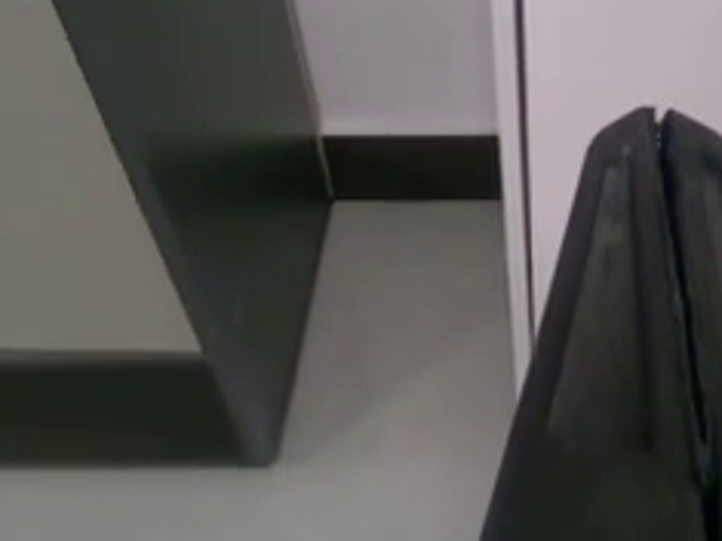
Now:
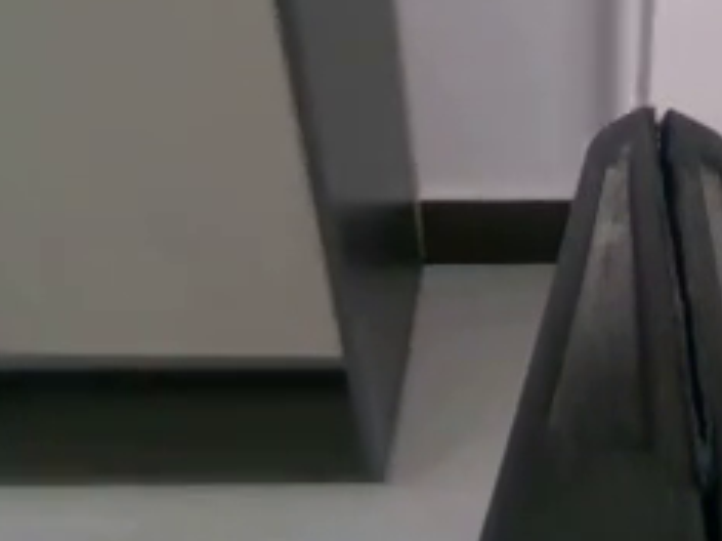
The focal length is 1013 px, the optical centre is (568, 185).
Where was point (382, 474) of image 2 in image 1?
[273, 448]
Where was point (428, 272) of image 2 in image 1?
[337, 209]
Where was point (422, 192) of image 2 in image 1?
[324, 127]
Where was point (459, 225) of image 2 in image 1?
[368, 161]
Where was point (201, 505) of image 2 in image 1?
[68, 491]
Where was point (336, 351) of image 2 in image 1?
[186, 338]
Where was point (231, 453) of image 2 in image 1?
[99, 435]
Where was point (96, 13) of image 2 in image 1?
out of view
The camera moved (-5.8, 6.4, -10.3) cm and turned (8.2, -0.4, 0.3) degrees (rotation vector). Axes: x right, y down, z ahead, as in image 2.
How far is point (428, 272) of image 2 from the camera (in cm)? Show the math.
In image 1: (337, 209)
Lens distortion: small
Without the rotation = (337, 209) rotated by (-8.2, 0.4, -0.3) degrees = (342, 357)
Parallax in x = 342 - 428 = -86 px
Pixels from centre = 342 - 568 = -226 px
Depth = (focal length × move right - pixels from centre × move ahead) / parallax = (1013 × (-5.8) - (-226) × (-10.3)) / (-86) = (-5875.4 - 2327.8) / (-86) = -8203.2 / (-86) = 95.4 cm
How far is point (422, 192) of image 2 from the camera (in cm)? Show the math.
In image 1: (324, 127)
Lens distortion: small
Without the rotation = (324, 127) rotated by (-8.2, 0.4, -0.3) degrees = (331, 273)
Parallax in x = 331 - 422 = -91 px
Pixels from centre = 331 - 568 = -237 px
Depth = (focal length × move right - pixels from centre × move ahead) / parallax = (1013 × (-5.8) - (-237) × (-10.3)) / (-91) = (-5875.4 - 2441.1) / (-91) = -8316.5 / (-91) = 91.4 cm
